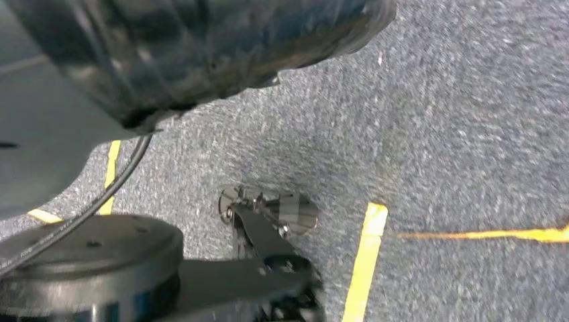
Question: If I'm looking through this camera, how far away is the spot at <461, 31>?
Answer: 24.8 cm.

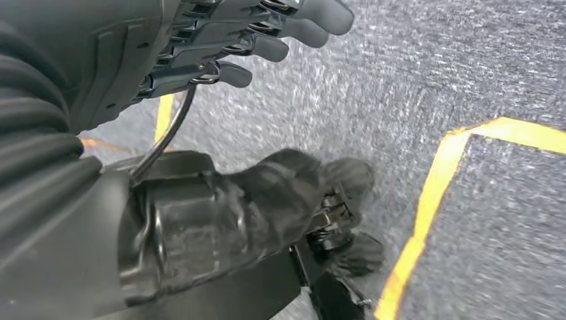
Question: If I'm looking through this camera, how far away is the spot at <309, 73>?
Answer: 42.5 cm.

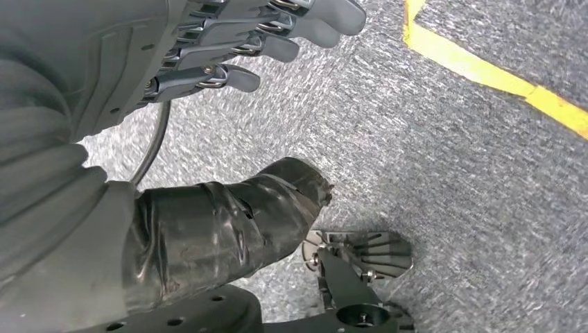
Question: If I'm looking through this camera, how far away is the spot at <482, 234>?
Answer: 32.7 cm.

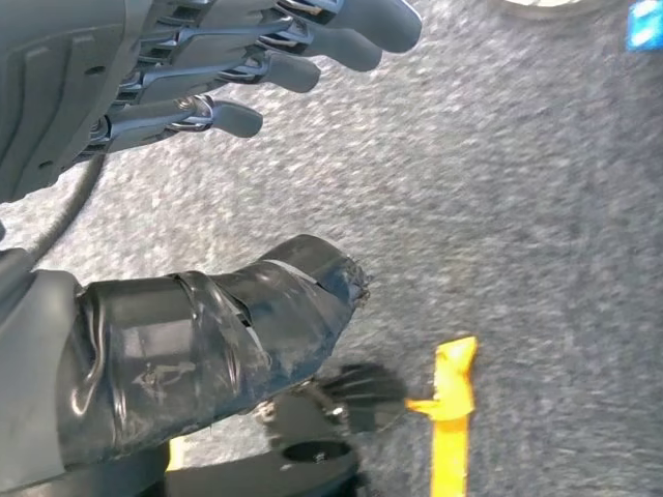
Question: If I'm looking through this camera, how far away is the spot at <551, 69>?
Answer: 38.3 cm.

